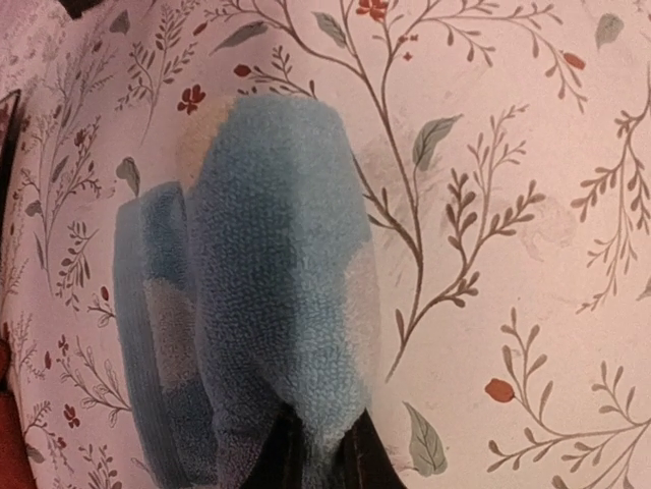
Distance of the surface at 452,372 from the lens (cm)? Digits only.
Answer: 10.6
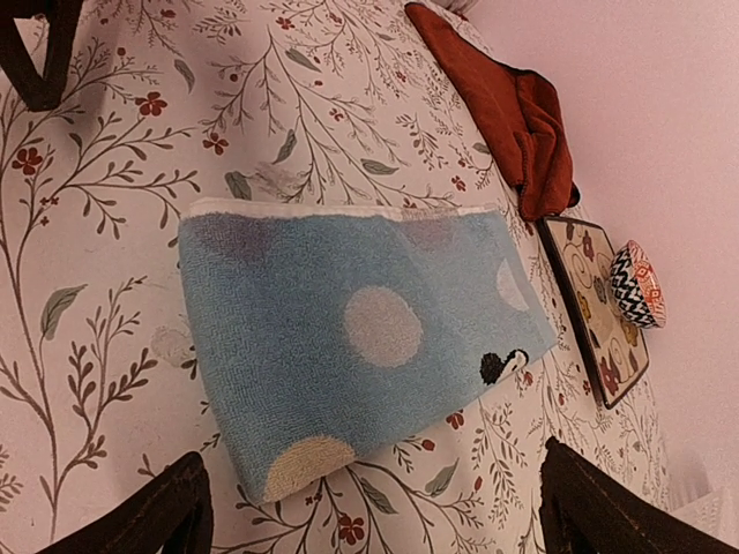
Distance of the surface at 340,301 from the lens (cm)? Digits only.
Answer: 19.1
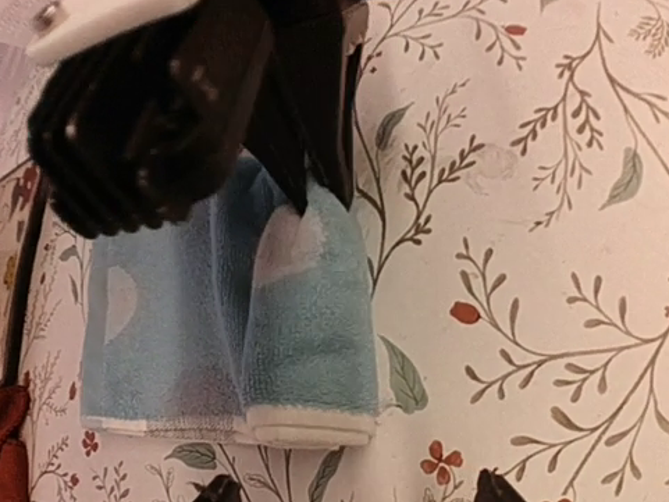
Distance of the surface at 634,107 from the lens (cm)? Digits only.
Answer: 15.4
